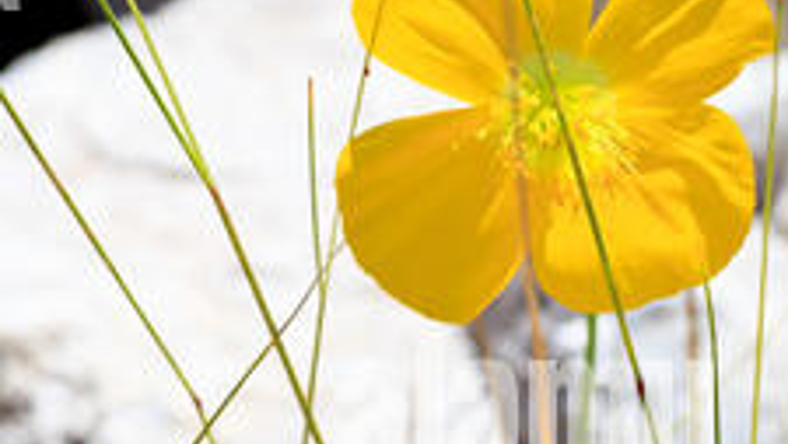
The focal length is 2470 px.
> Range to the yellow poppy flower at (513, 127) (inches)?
It's 10.5in away.
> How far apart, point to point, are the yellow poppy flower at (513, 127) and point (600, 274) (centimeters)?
Approximately 1.9cm.
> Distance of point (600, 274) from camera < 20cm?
nope
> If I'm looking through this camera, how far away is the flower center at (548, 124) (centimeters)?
The depth is 26.7cm.
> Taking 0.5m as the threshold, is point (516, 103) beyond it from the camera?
nope
